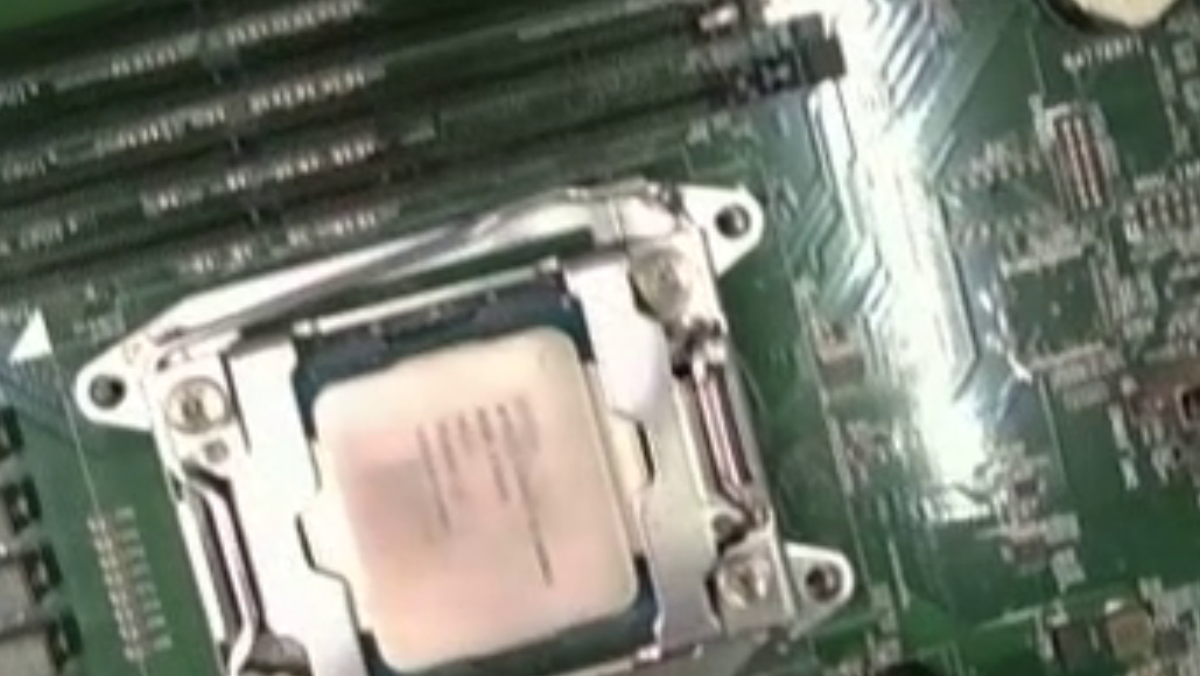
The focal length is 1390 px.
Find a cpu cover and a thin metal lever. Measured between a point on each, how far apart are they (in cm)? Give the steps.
Cpu cover: at (680, 481), depth ≈ 20.0 cm
Thin metal lever: at (715, 418), depth ≈ 20.1 cm
Difference in the image plane ≈ 1.0 cm
Depth difference = 20.1 - 20.0 = 0.1 cm
Distance = √(difference in the image plane² + depth difference²) = √(1.0² + 0.1²) = 1.0 cm
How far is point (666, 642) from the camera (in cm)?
20.1
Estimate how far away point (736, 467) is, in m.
0.201
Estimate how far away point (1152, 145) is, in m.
0.211
